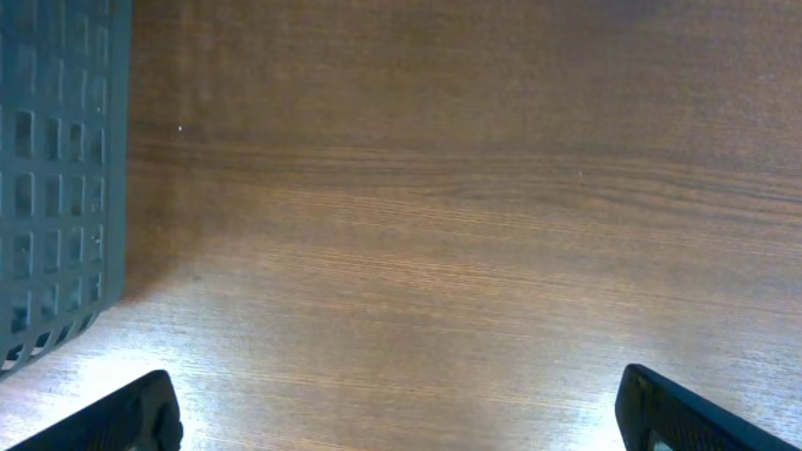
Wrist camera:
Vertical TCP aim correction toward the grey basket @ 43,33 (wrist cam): up
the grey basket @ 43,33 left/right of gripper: left
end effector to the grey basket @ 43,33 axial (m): 0.224
